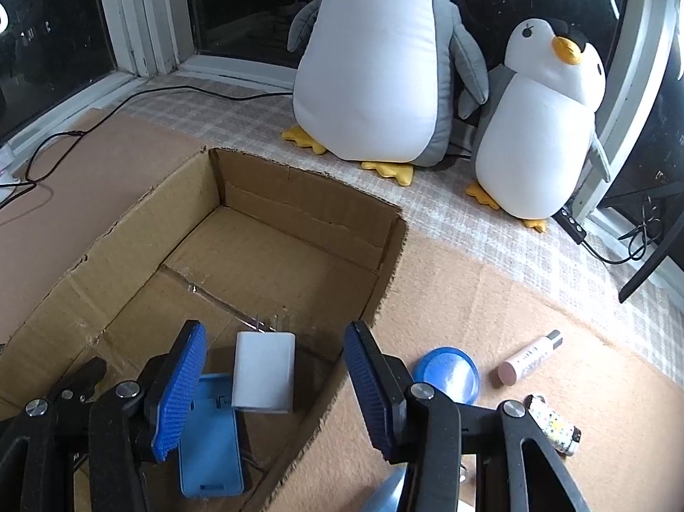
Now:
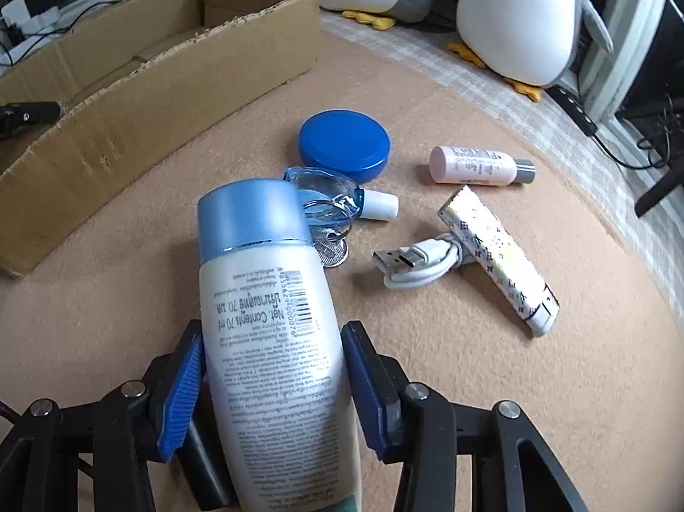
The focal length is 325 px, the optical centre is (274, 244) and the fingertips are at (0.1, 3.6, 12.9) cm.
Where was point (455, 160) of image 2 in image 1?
[521, 371]
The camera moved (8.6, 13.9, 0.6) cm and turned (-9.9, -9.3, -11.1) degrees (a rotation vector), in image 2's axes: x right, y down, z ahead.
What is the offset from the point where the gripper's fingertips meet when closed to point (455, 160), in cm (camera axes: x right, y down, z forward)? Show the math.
Same point in image 1: (521, 371)
Lens distortion: too large to triangulate
Depth by eye ≈ 14.4 cm
Right of the camera ≈ 9.3 cm
Down from the camera ≈ -4.3 cm
Offset = (right, down, depth) − fingertips = (9.3, -4.3, 14.4) − (0.1, 3.6, 12.9) = (9.2, -7.9, 1.5) cm
If I closed now, would that point be between the fingertips? no
